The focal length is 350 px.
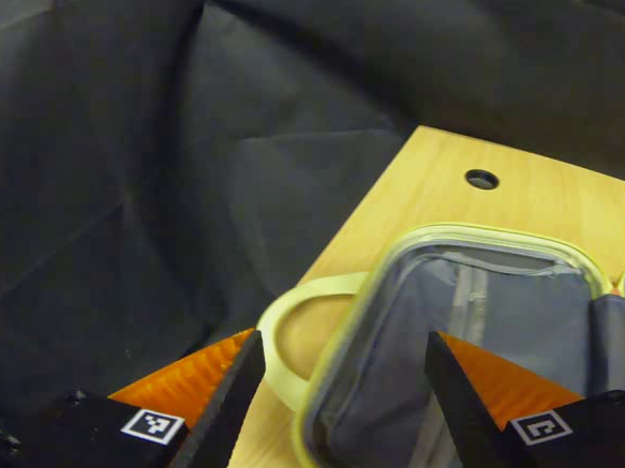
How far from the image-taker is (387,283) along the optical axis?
290mm

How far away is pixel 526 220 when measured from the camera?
384mm

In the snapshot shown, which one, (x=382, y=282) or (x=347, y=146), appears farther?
(x=347, y=146)

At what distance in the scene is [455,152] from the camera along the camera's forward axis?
20.30 inches

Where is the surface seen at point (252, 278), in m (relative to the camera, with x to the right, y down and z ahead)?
(-0.139, 0.119, 0.769)

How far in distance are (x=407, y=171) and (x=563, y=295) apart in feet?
0.995

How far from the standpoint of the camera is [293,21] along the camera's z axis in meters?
0.492

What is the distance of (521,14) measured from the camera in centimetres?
31.0

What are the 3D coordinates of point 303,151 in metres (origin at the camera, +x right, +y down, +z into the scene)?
(-0.018, -0.176, 0.624)

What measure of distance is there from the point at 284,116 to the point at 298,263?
35.7cm

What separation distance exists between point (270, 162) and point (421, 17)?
1.317 feet

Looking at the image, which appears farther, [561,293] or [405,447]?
[561,293]

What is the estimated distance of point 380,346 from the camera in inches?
10.03

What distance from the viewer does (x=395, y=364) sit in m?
0.240

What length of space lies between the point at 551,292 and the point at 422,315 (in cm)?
12.8

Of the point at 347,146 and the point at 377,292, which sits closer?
the point at 377,292

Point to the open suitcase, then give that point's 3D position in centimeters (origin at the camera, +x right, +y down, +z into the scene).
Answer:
[347, 334], at (2.4, 8.5, 23.9)

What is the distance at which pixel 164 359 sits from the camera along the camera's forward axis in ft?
2.398
